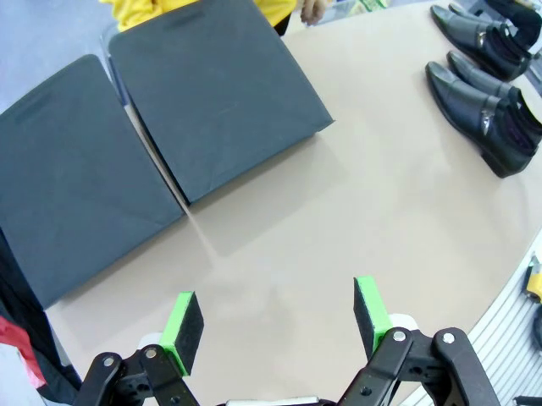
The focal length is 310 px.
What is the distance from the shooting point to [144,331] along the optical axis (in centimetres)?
34.3

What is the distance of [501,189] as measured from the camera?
476mm

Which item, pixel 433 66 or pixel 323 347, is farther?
pixel 433 66

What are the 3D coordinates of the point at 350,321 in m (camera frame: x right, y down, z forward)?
(0.103, 0.151, 0.379)

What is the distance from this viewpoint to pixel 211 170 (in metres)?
0.345

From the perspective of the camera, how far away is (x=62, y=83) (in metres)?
0.299

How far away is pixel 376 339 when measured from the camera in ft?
0.324

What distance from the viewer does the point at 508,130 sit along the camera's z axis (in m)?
0.424

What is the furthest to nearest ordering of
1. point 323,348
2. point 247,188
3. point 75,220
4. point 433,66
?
point 433,66 → point 247,188 → point 323,348 → point 75,220

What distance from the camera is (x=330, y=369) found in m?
0.358

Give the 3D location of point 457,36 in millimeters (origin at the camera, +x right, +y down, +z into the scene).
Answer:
(442, -408, 557)

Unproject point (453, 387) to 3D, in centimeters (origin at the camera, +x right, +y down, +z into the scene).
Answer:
(5.5, 5.4, 7.0)

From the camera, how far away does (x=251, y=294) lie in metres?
0.375

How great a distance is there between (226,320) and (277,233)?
129 millimetres

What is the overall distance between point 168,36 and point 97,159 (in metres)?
0.181

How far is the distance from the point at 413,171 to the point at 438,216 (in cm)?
8.3

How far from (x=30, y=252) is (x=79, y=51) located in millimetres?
1866

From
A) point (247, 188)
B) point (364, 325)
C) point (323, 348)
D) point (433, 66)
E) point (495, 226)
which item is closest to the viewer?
point (364, 325)

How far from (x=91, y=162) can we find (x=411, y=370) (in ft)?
1.147

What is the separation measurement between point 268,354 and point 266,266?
0.372 ft

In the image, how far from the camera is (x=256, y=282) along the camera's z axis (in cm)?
38.0

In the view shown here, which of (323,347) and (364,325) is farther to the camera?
(323,347)

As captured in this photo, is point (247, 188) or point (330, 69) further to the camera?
point (330, 69)
